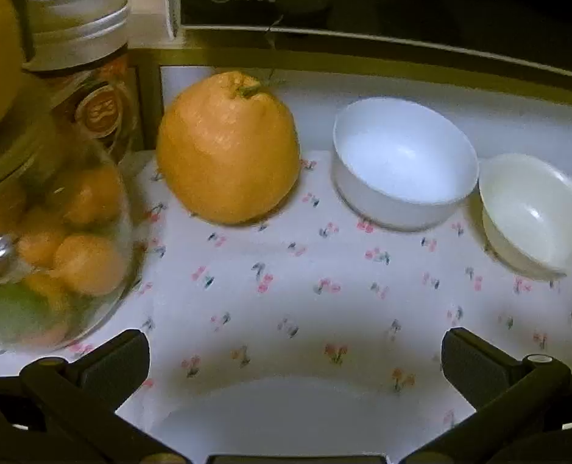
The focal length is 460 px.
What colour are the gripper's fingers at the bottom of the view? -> Black
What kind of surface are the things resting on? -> They are on a white surface with a pattern of small pinkish-red and dark flecks.
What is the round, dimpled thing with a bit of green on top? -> It looks like an orange or a similar citrus fruit.
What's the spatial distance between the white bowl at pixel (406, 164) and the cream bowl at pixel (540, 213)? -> around 12.4 cm
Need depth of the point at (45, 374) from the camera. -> around 8.5 cm
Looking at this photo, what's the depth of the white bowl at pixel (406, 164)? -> around 35.5 cm
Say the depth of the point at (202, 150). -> around 25.7 cm
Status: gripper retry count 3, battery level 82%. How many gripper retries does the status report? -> 3 retries
